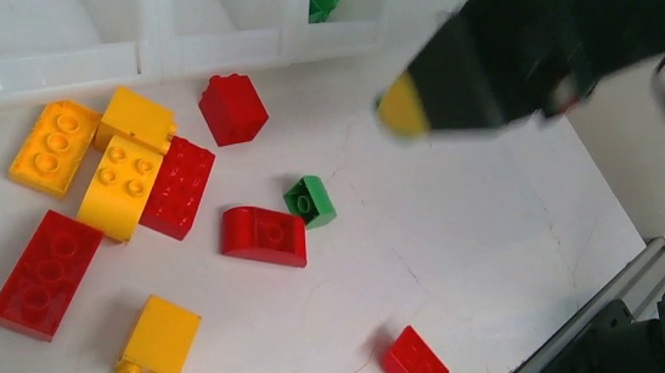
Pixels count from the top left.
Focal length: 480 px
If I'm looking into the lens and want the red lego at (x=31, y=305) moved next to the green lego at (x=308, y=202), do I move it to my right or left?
left
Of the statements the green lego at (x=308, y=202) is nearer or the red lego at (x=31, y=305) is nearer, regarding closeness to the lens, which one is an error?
the green lego is nearer
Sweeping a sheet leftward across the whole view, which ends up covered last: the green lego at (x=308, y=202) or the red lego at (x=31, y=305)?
the red lego
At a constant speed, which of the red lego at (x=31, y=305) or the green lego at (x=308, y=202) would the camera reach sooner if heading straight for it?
the red lego
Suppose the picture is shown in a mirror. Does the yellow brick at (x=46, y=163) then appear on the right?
yes
